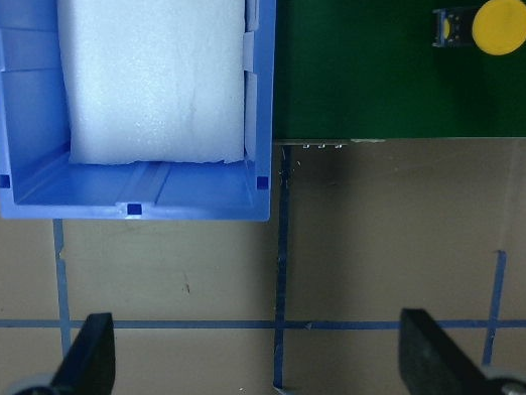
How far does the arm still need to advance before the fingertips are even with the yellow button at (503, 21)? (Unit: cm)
17.5
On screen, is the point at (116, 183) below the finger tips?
no
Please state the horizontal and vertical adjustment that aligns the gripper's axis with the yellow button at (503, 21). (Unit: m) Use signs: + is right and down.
[0.182, -0.130]
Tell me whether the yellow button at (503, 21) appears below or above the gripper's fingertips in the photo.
above
